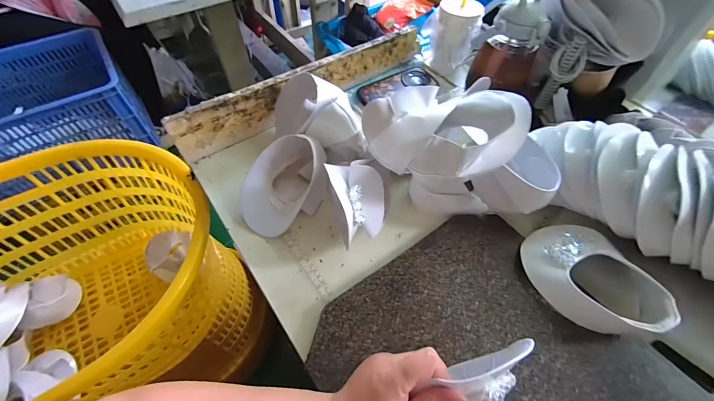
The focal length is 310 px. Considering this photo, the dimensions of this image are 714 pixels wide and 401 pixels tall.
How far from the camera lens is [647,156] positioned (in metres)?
0.363

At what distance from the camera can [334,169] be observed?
1.362ft

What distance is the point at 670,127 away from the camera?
496 millimetres

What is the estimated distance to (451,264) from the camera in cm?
42.7

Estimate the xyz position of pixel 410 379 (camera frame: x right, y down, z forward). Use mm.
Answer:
(43, 144, 250)

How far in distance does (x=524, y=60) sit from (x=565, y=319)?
44.5 cm

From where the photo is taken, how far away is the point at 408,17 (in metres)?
1.321

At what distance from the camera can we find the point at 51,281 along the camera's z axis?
2.063 feet

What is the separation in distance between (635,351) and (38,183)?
994 millimetres

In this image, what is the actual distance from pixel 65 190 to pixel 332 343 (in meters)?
0.662

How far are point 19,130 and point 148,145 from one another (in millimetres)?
579

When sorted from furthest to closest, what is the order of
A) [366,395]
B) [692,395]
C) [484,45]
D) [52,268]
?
[52,268] → [484,45] → [692,395] → [366,395]

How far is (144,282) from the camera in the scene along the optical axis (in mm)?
731

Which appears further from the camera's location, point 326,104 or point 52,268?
point 52,268

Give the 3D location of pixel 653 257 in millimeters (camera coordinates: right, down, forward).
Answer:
(386, 74, 404)

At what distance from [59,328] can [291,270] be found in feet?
2.036

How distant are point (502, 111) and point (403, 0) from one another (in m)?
1.289

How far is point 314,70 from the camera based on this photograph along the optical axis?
1.881 feet

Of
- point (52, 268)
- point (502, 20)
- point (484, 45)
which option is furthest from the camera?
point (52, 268)

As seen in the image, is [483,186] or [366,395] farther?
[483,186]

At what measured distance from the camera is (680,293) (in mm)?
395

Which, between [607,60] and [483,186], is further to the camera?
[607,60]

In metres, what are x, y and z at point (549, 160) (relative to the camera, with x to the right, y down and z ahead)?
(0.267, -0.055, 0.431)
